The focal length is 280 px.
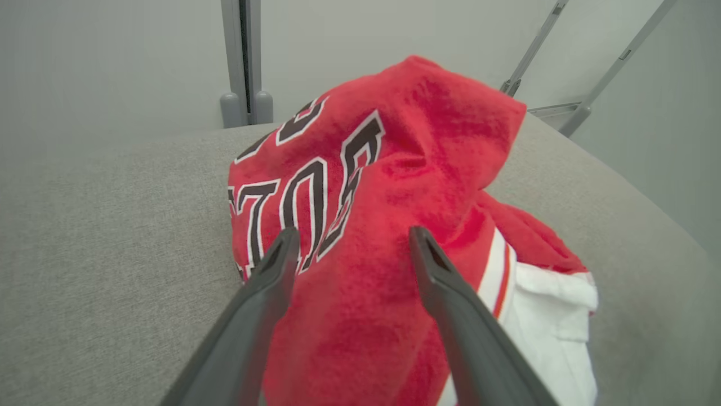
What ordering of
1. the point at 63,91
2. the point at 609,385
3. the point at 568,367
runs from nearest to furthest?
1. the point at 568,367
2. the point at 609,385
3. the point at 63,91

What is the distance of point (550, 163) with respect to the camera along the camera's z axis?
1.343 feet

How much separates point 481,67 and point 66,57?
1014 millimetres

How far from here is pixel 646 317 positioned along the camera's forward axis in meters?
0.256

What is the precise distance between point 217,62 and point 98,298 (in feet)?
1.630

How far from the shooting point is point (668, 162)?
713mm

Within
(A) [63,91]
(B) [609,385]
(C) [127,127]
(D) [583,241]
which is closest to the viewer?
(B) [609,385]

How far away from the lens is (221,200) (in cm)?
23.0

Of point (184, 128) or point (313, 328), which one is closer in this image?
point (313, 328)

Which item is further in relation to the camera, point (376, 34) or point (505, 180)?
point (376, 34)

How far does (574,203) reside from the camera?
34.9cm

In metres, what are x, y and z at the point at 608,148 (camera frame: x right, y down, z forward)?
(0.777, -0.212, 0.840)

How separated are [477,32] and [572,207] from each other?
673 mm

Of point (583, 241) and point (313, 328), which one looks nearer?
point (313, 328)

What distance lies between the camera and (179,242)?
196 millimetres

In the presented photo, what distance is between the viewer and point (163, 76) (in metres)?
0.478

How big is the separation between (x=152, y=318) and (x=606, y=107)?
1.183 meters

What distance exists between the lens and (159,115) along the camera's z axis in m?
0.522

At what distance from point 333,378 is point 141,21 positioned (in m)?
0.579

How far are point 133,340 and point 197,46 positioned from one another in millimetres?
514

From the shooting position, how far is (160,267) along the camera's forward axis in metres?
0.182

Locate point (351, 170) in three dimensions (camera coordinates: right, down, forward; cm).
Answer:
(-0.4, -2.1, 12.9)

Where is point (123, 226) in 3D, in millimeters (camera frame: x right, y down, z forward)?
(-174, 8, 196)
